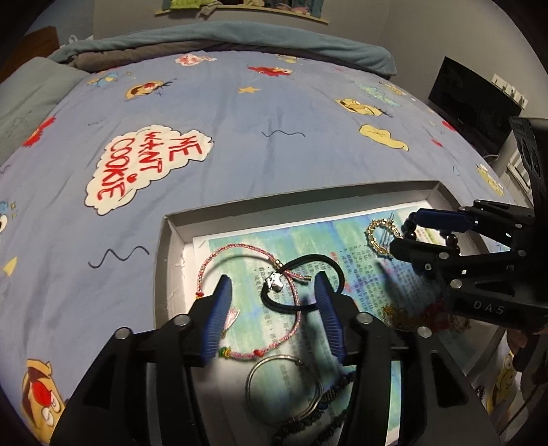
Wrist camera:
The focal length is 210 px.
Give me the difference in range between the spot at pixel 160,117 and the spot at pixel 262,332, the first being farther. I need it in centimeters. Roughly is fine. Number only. 14
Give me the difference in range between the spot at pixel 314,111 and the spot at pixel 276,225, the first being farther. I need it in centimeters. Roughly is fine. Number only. 15
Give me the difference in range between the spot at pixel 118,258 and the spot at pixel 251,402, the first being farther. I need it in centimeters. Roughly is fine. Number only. 4
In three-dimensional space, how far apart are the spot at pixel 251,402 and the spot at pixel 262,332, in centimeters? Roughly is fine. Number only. 5
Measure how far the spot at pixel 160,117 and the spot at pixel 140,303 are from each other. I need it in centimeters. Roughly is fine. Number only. 27
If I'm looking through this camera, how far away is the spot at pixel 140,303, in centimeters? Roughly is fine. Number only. 12
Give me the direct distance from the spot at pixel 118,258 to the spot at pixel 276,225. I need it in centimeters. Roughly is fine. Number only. 13
